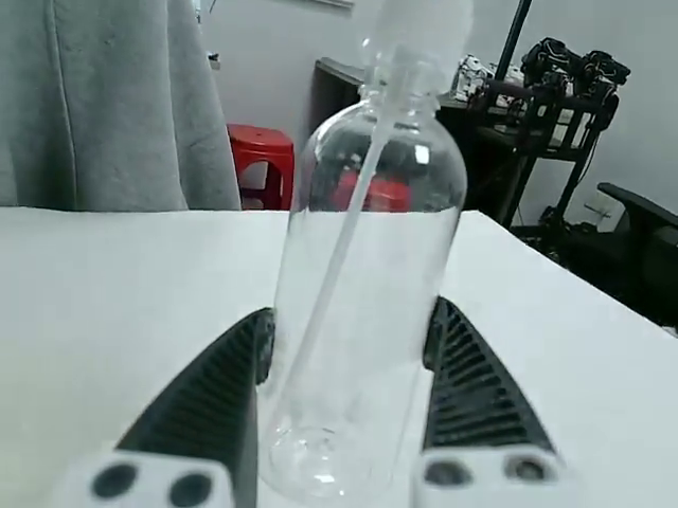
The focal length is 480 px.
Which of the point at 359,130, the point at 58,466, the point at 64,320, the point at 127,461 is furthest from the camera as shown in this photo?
the point at 64,320

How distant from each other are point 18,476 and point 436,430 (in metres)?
0.182

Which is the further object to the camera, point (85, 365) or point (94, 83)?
point (94, 83)

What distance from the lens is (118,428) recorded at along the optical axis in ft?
0.711

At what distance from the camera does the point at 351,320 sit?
11.8 cm

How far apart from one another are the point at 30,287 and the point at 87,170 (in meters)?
0.134

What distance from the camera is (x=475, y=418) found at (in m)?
0.091

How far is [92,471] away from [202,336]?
22.4cm

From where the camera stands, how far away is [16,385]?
227 millimetres

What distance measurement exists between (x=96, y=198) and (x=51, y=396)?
0.229 m

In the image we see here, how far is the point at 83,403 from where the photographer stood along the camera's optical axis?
0.742 ft

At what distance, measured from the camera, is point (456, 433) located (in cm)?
8.8

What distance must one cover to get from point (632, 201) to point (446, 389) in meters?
1.273

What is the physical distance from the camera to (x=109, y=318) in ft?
0.954

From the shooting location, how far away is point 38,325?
0.891 ft

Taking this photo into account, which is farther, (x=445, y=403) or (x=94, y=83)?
(x=94, y=83)

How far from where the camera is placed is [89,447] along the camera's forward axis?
0.205 metres

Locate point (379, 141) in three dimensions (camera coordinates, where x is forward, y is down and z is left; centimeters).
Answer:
(10.6, -2.5, -0.7)

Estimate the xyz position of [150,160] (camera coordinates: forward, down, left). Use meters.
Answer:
(0.421, -0.083, 0.174)

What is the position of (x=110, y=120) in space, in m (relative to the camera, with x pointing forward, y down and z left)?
(0.387, -0.108, 0.192)

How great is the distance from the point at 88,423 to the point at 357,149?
190mm

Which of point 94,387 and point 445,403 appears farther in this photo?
point 94,387

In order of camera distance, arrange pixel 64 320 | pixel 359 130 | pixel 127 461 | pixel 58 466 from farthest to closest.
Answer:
pixel 64 320 > pixel 58 466 > pixel 359 130 > pixel 127 461
